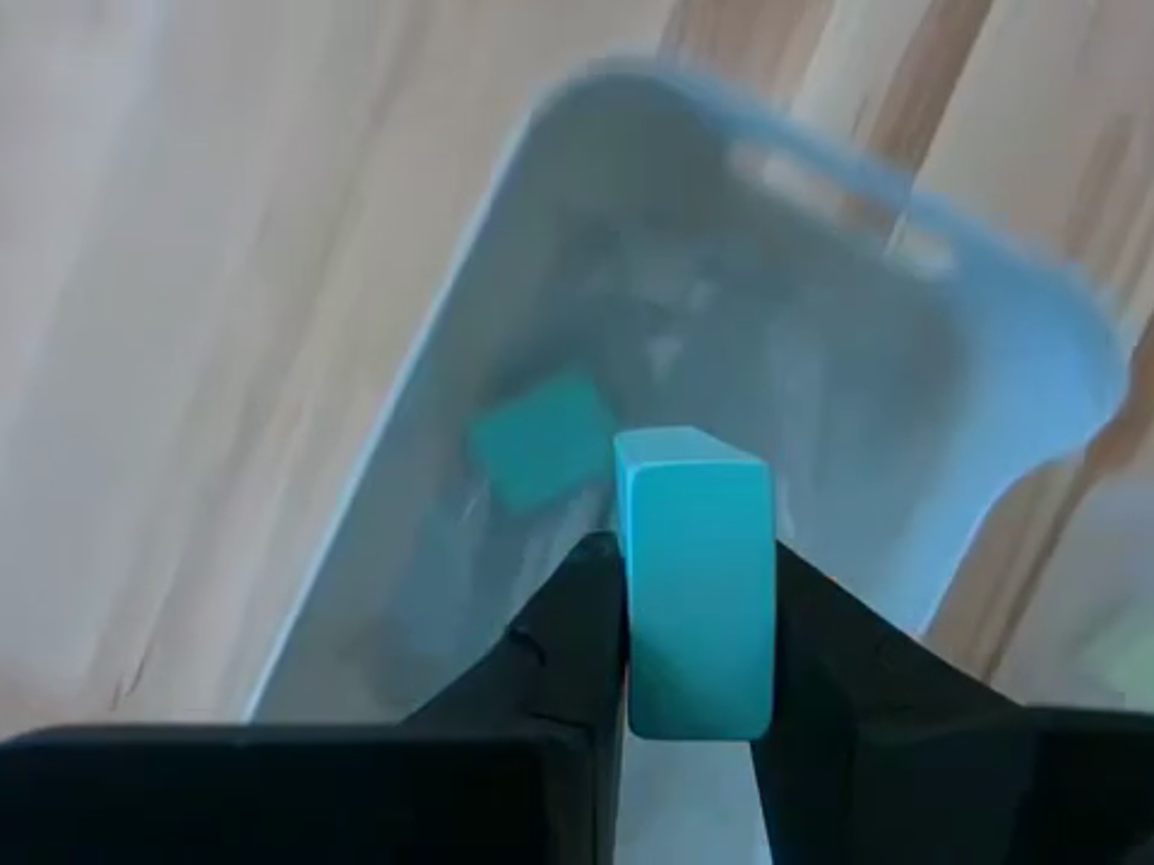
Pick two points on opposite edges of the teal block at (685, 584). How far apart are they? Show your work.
True size ≈ 1.5 cm
Edges: (628, 586), (774, 581)
Size in the image = sqrt((774 - 628)^2 + (586 - 581)^2) = 146 px
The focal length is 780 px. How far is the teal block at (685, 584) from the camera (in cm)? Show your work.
Distance from the camera = focal length * true size / size in the image = 780 * 1.5 / 146 = 8.0 cm
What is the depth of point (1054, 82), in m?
0.237
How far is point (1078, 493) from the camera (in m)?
0.251
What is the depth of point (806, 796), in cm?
7.1
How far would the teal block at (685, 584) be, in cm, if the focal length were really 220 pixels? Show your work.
Distance from the camera = focal length * true size / size in the image = 220 * 1.5 / 146 = 2.3 cm
